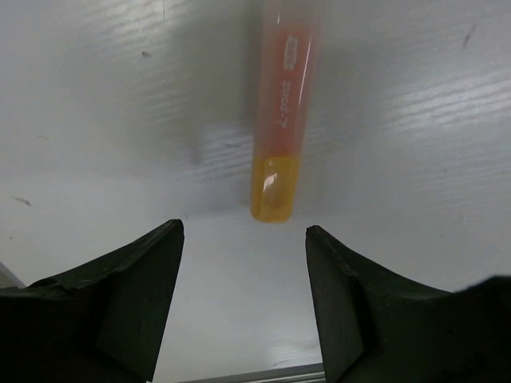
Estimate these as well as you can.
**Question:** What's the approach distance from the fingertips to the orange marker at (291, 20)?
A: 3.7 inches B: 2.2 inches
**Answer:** B: 2.2 inches

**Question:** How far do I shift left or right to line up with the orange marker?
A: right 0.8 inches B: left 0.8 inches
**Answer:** A: right 0.8 inches

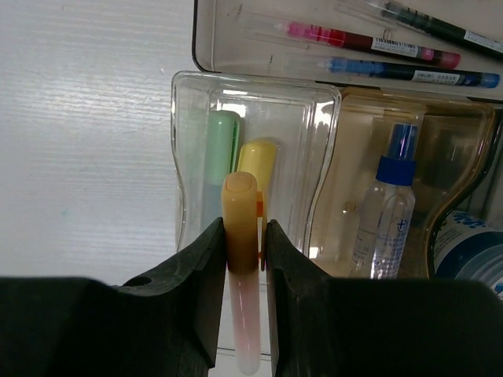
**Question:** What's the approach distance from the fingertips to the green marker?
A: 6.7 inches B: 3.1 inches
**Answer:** B: 3.1 inches

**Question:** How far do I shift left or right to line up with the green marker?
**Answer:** left 0.7 inches

